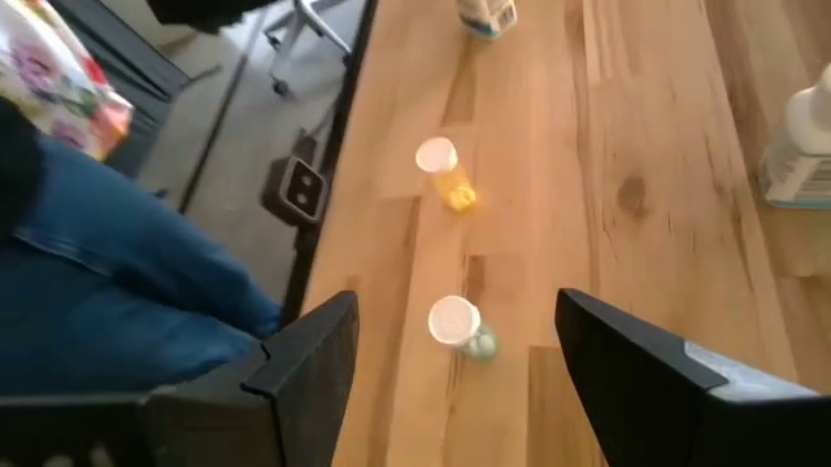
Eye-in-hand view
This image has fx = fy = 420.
**If a cloth is pulled across the picture starting from the left edge, which gets covered first: the white cap located at (455, 319) or the white bottle located at (795, 170)?**
the white cap

**Reading the scene right to left like a line of text, which comes first, the white cap located at (455, 319) or the white bottle located at (795, 170)?**
the white bottle

**Cropping slivers off the image's lower edge, which object is lost sooner, the white cap located at (455, 319) or the white bottle located at (795, 170)?**
the white cap

